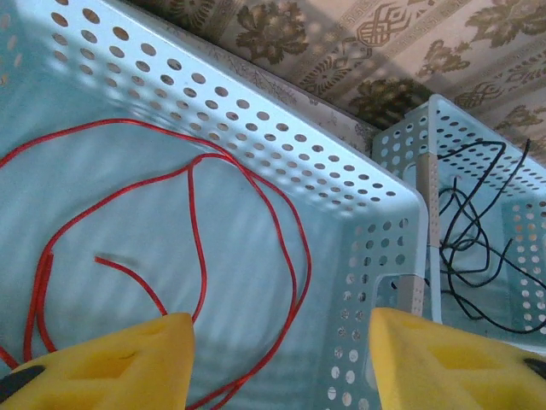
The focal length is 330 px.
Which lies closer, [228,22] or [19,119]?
[19,119]

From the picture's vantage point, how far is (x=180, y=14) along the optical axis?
0.286m

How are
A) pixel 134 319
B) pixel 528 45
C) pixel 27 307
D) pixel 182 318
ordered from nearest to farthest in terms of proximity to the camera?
pixel 182 318 → pixel 27 307 → pixel 134 319 → pixel 528 45

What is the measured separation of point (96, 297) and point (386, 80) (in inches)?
12.46

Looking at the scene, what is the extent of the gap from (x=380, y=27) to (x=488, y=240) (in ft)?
1.060

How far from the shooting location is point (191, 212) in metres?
0.239

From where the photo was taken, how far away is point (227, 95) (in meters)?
0.200

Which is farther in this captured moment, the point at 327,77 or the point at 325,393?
the point at 327,77

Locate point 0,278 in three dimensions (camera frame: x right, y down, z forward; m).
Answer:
(-0.149, 0.040, 0.178)

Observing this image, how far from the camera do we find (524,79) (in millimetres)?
313

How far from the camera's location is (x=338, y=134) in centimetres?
34.3

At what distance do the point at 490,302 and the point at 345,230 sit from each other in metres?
0.255

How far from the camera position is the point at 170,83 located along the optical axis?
0.200 meters

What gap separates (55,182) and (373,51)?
276mm

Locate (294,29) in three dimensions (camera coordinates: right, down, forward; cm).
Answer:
(1.6, -15.4, 28.9)

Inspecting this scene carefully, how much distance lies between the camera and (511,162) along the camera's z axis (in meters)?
0.385

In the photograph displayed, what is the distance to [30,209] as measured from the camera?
0.191 m
